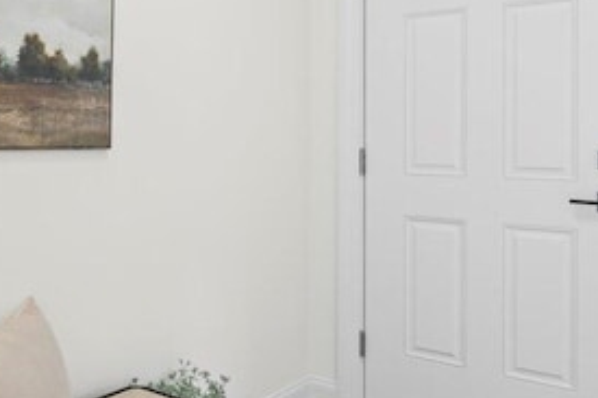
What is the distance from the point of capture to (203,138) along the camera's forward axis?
2.62 metres

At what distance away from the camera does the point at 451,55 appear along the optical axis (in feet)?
10.0

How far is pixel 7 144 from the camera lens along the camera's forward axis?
5.91ft

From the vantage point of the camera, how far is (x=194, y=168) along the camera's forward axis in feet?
8.49

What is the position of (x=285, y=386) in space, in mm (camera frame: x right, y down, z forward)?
(-77, 799, 3223)

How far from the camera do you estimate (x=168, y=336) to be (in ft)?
8.13

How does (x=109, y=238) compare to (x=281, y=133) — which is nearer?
(x=109, y=238)

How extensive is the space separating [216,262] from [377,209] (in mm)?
842

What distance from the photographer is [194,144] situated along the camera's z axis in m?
2.58

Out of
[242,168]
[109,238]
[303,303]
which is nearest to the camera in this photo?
[109,238]

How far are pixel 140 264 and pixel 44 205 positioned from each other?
47 centimetres

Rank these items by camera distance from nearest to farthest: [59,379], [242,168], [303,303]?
[59,379], [242,168], [303,303]

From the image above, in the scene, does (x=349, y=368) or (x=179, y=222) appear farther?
(x=349, y=368)

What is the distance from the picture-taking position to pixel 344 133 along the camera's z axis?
3265 millimetres

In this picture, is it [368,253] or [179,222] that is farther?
[368,253]

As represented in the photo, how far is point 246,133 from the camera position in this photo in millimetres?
2880

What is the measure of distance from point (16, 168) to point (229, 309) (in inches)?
47.2

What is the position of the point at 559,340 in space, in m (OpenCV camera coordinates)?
(0.92, 0.51, 2.96)

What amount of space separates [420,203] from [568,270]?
58 centimetres

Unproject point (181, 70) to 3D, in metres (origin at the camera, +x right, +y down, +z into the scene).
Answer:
(-0.42, -0.46, 2.49)

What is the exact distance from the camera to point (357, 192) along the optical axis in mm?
3266

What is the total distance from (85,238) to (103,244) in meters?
0.08

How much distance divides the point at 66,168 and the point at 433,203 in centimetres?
165
